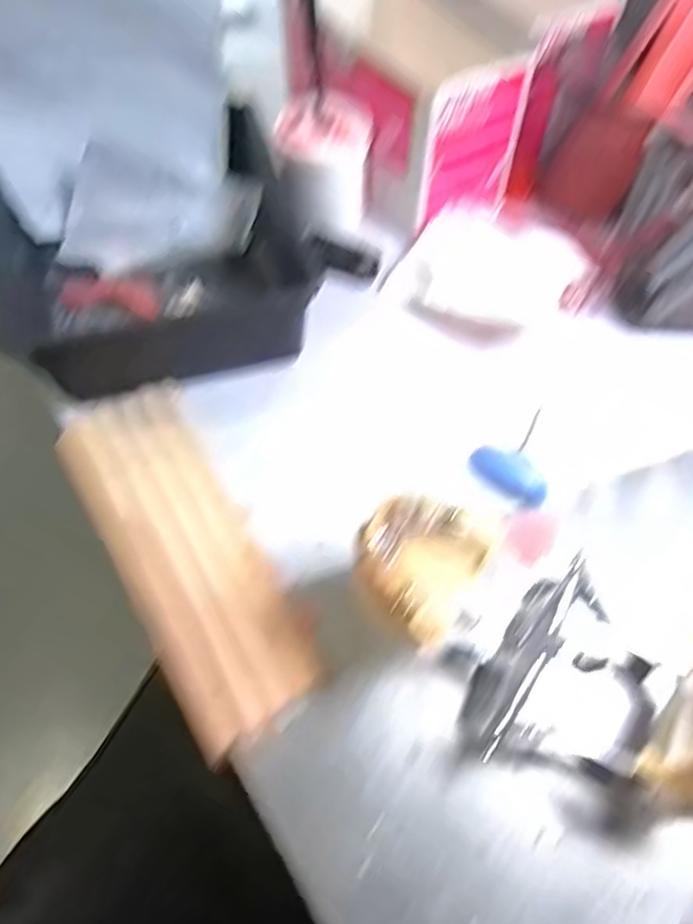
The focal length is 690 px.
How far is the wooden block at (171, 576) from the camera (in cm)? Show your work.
Opposite edges: (107, 402), (266, 725)
Real span: about 17.7 cm
Apparent span = sqrt((266 - 107)^2 + (725 - 402)^2) = 360 px
Depth = focal length * real span / apparent span = 690 * 17.7 / 360 = 33.9 cm
